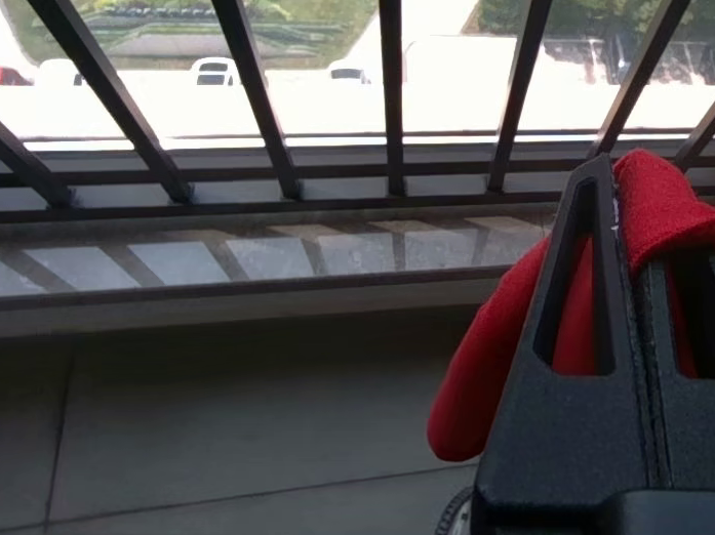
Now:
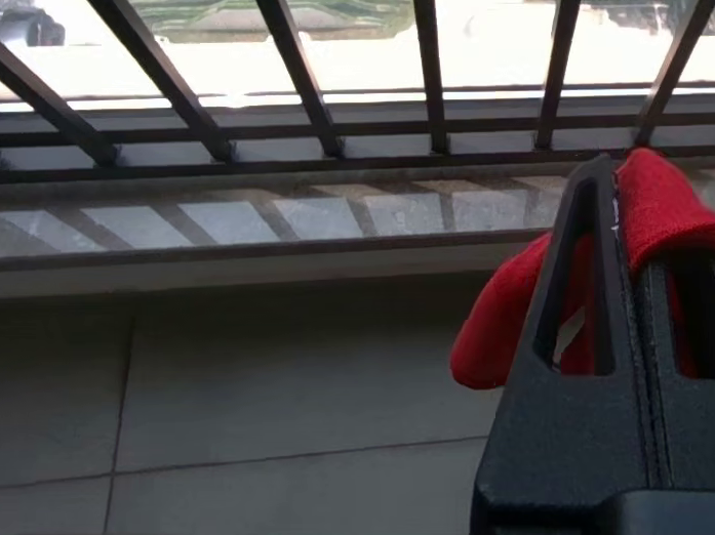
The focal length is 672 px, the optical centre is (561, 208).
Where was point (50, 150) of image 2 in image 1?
[1, 191]
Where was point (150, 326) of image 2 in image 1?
[90, 369]
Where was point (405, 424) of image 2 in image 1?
[358, 462]
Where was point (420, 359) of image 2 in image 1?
[372, 395]
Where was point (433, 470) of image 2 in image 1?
[386, 508]
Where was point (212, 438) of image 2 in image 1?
[156, 483]
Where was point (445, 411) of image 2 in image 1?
[398, 447]
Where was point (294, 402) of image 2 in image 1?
[243, 443]
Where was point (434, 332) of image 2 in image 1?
[387, 368]
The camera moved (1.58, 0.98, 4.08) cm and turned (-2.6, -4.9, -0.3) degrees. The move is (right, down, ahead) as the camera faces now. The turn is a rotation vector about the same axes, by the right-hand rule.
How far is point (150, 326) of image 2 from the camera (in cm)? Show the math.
Same point in image 1: (90, 369)
Lens distortion: small
With the camera's turn undone = (90, 369) rotated by (2.6, 4.9, 0.3) degrees = (174, 327)
Shift in x = 174 − 150 = 24 px
Pixels from centre = 174 − 561 = -387 px
Depth = (focal length × move right − pixels from centre × move ahead) ÷ shift = (672 × 1.58 − (-387) × 4.08) ÷ 24 = (1061.76 − (-1578.96)) ÷ 24 = 2640.72 ÷ 24 = 110.0 cm
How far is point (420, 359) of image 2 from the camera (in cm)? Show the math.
Same point in image 1: (372, 395)
Lens distortion: small
With the camera's turn undone = (372, 395) rotated by (2.6, 4.9, 0.3) degrees = (434, 358)
Shift in x = 434 − 420 = 14 px
Pixels from centre = 434 − 561 = -127 px
Depth = (focal length × move right − pixels from centre × move ahead) ÷ shift = (672 × 1.58 − (-127) × 4.08) ÷ 14 = (1061.76 − (-518.16)) ÷ 14 = 1579.92 ÷ 14 = 112.9 cm
